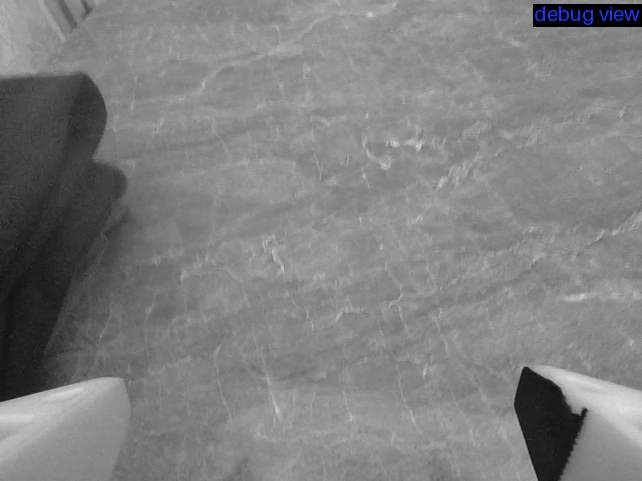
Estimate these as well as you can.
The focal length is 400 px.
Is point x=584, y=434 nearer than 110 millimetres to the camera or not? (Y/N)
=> Y.
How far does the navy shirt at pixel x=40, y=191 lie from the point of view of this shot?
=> About 146 millimetres.
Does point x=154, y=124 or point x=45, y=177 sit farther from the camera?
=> Point x=154, y=124.
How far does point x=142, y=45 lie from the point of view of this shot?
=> About 330 millimetres.
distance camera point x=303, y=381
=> About 158 millimetres.
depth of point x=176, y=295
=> About 186 millimetres.
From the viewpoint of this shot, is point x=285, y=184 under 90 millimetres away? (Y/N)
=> N.
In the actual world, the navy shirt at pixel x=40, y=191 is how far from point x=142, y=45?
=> About 239 millimetres.
